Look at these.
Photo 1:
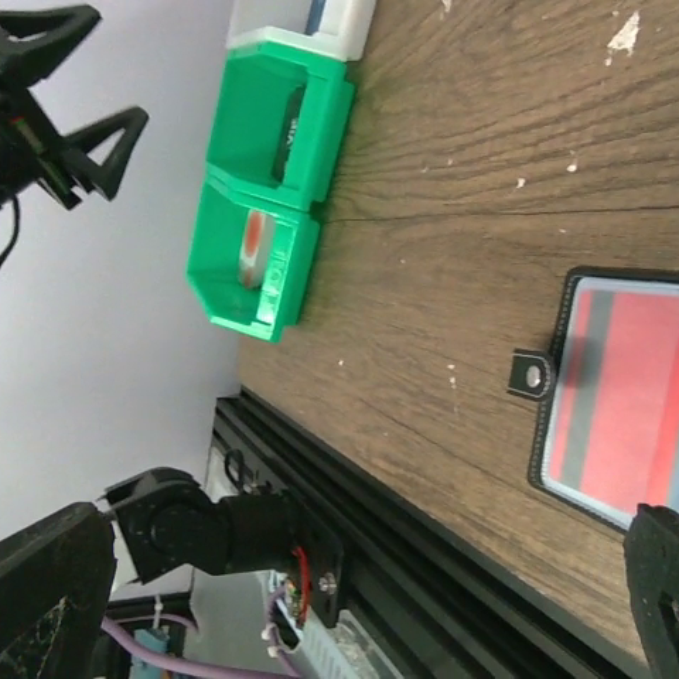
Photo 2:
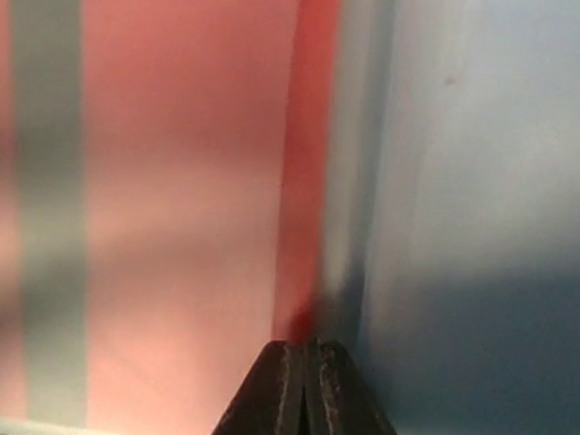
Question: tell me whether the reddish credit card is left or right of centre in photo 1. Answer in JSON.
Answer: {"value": "right"}

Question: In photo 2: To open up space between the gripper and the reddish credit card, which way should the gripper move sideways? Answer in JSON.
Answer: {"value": "right"}

